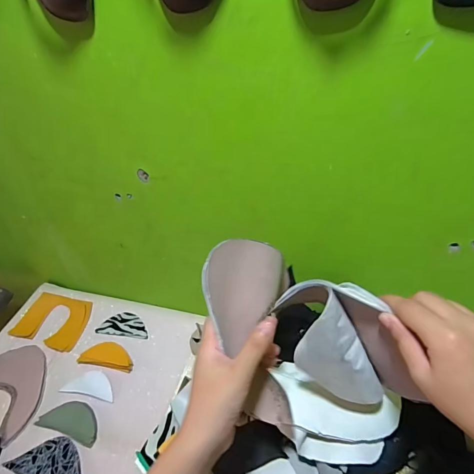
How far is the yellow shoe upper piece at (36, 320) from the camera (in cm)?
79.4
